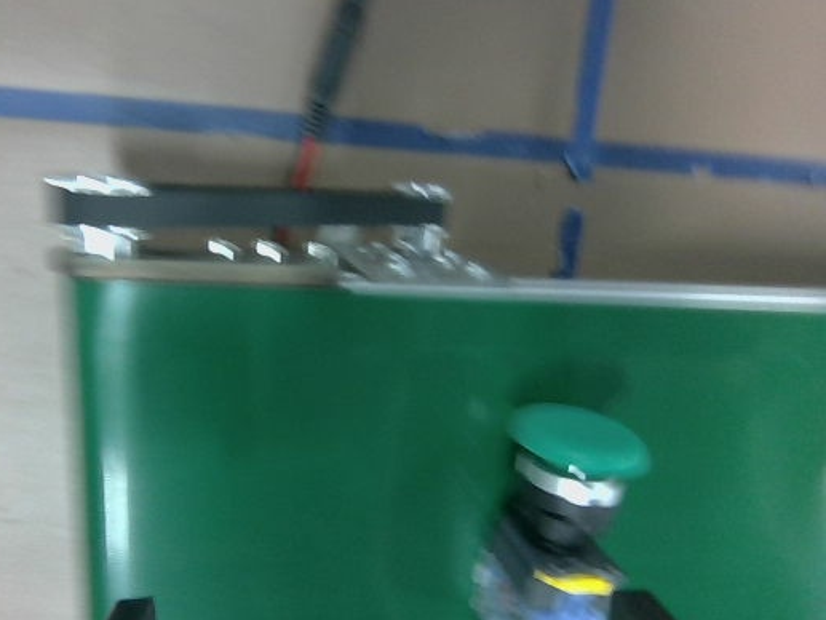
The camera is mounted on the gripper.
From this vantage point, how far off is the green button at x=579, y=441 in millimeters? Leave out the unit.
227
I'm curious how long the green button at x=579, y=441 is. Give it in millimeters. Leave out the unit.
44
